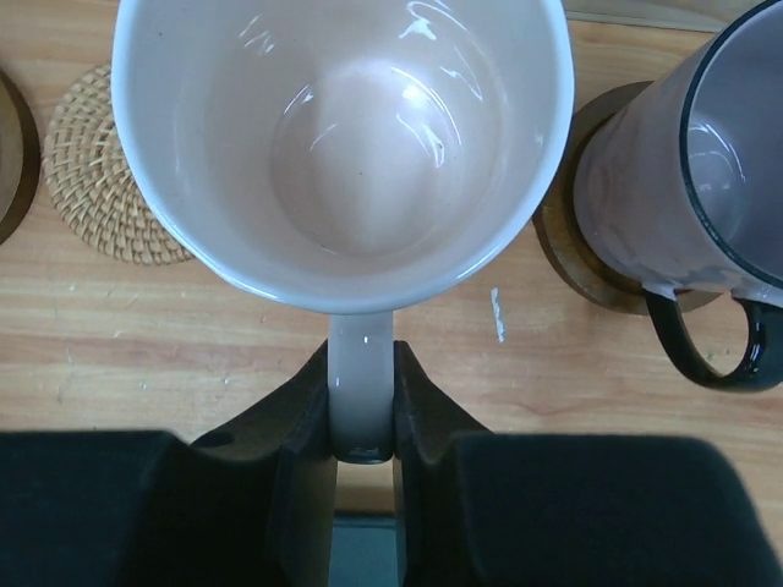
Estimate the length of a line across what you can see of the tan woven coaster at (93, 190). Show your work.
Physical size ≈ 8.3 cm
Edge pixels: (65, 96), (137, 264)
Size in the image = √((137 − 65)² + (264 − 96)²) = 183 px
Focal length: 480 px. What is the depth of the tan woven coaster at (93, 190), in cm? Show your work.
Depth = focal length × physical size / size in the image = 480 × 8.3 / 183 = 21.8 cm
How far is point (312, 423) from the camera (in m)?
0.08
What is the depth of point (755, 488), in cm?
23.3
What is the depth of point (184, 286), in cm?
22.4
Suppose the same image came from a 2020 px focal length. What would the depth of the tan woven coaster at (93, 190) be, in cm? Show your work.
Depth = focal length × physical size / size in the image = 2020 × 8.3 / 183 = 91.6 cm
